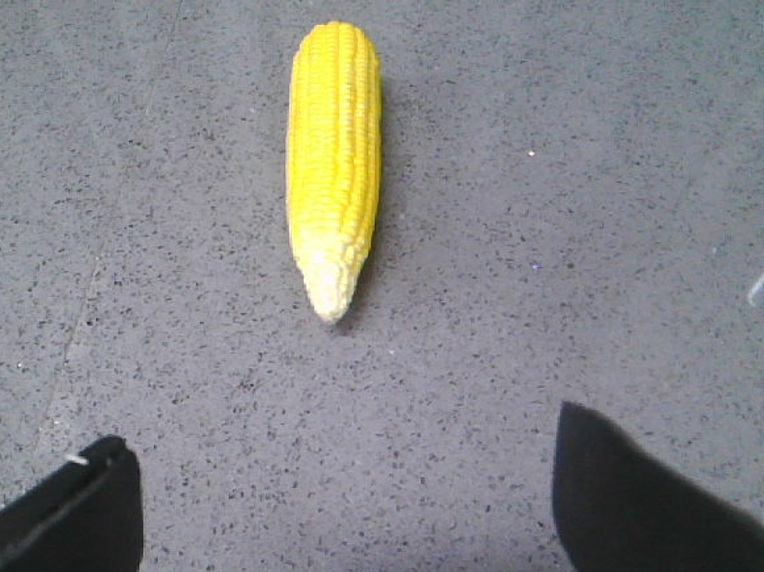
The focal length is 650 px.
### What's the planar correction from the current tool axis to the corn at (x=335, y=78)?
0.3 in to the left, 2.4 in up

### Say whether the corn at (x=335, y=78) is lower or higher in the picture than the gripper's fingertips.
higher

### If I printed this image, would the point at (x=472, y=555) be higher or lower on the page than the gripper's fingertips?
lower

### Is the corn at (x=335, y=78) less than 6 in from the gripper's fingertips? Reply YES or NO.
NO

